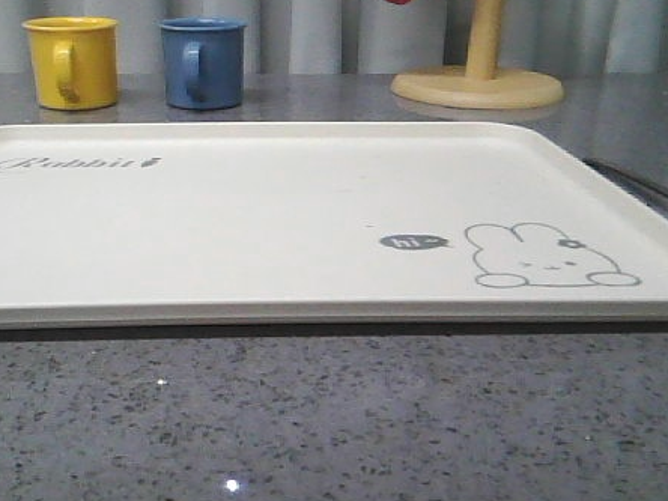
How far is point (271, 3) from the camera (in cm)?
80.9
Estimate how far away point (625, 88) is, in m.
0.78
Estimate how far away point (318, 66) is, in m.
0.77
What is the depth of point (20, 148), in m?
0.50
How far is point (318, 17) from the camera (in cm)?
75.1
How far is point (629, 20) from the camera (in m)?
0.76
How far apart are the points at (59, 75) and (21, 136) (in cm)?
9.8
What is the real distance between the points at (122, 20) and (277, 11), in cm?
17.0
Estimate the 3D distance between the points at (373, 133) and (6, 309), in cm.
31.5
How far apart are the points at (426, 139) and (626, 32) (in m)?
0.40
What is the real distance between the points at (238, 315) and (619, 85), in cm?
67.2
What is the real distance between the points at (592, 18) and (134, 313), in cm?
75.1
